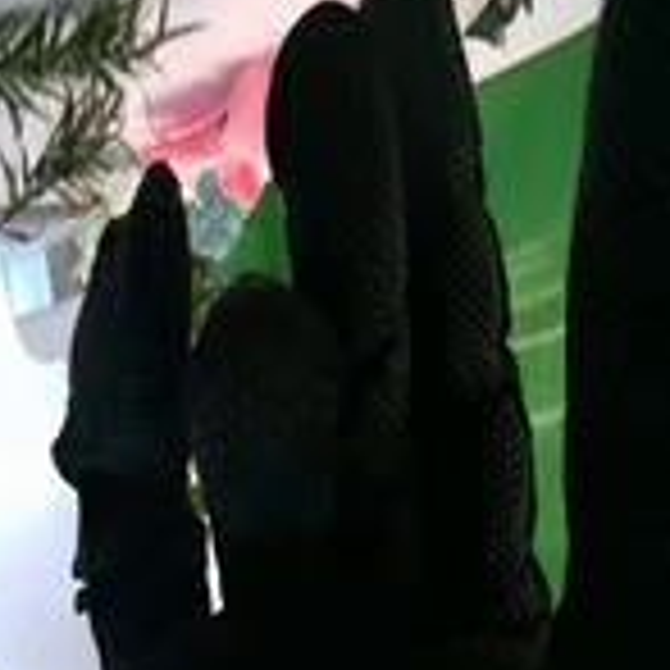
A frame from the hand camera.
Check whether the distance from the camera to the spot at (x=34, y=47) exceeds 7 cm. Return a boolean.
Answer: True
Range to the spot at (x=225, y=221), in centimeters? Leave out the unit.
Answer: 32.9
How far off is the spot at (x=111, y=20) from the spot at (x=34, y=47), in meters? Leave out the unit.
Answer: 0.018
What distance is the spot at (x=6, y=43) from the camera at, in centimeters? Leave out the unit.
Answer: 12.8
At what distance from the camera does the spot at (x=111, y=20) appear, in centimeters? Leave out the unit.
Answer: 13.1
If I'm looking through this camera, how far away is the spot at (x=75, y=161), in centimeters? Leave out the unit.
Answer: 15.0
